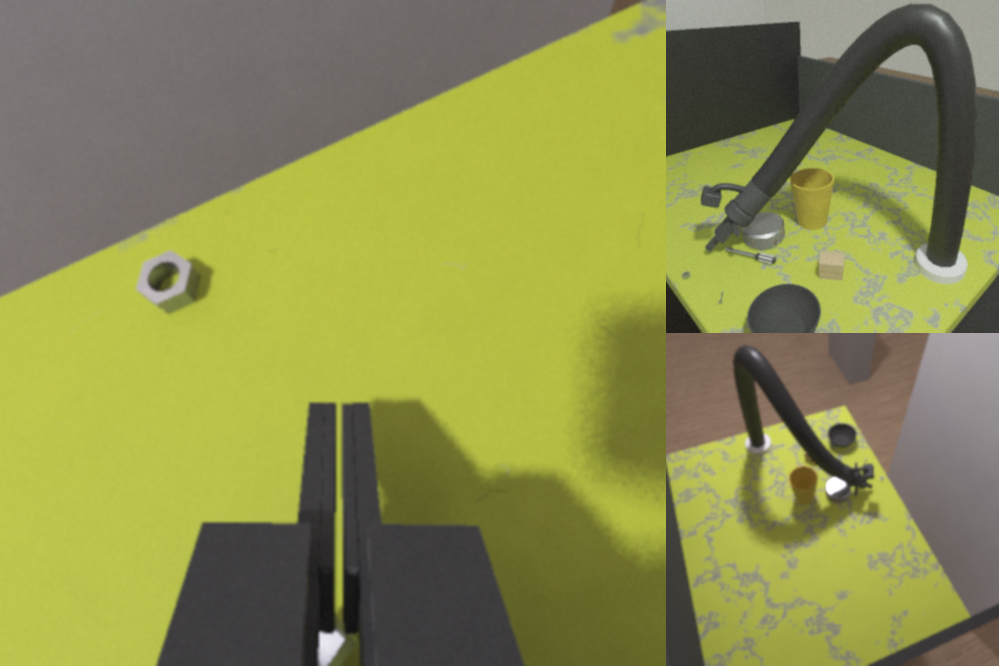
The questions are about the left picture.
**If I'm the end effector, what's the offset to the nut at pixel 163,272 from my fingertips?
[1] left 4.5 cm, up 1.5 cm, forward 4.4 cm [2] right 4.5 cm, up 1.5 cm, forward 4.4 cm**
1

